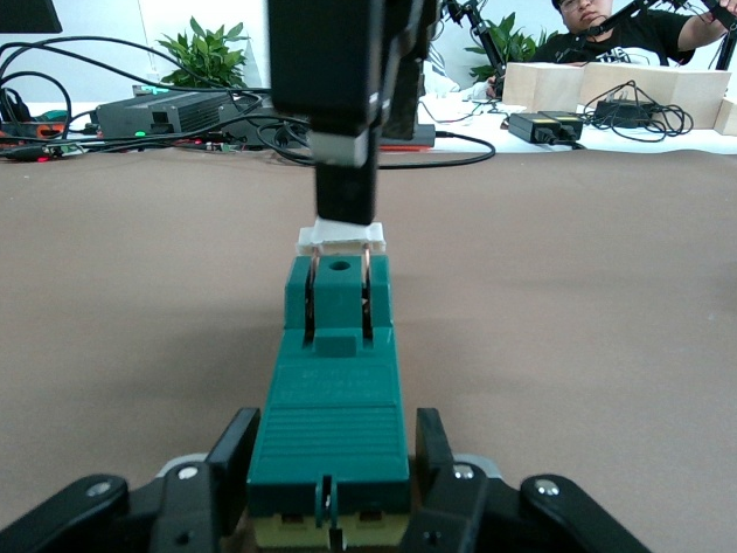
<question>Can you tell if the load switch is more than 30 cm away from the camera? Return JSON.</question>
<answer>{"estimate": false}</answer>
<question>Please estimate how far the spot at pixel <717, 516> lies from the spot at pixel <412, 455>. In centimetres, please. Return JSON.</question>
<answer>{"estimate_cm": 9.5}</answer>
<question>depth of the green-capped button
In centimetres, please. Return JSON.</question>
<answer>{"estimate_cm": null}</answer>
